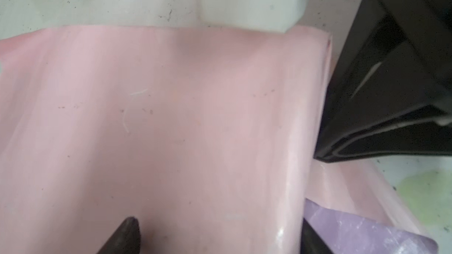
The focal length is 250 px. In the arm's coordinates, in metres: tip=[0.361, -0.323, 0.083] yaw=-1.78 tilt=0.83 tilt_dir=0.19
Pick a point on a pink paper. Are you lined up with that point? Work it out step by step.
Pink paper: pixel (159, 124)
Where the gripper would land, going straight down: (213, 234)
Offset right in the picture ≈ -0.019 m
Offset up in the picture ≈ 0.039 m
Picture right, in the arm's axes = (cos(yaw), sin(yaw)) = (cos(-1.78), sin(-1.78)) = (-0.208, -0.978)
Picture up, in the arm's axes = (-sin(yaw), cos(yaw)) = (0.978, -0.208)
Move = offset right × picture right + offset up × picture up = -0.019 × (-0.208, -0.978) + 0.039 × (0.978, -0.208) = (0.042, 0.010) m
New position = tip + move = (0.361, -0.323) + (0.042, 0.010) = (0.403, -0.313) m
Distance to move = √(0.042² + 0.010²) = 0.043 m
Lined up (within 0.02 m)? 0.043 ≥ 0.02, so no
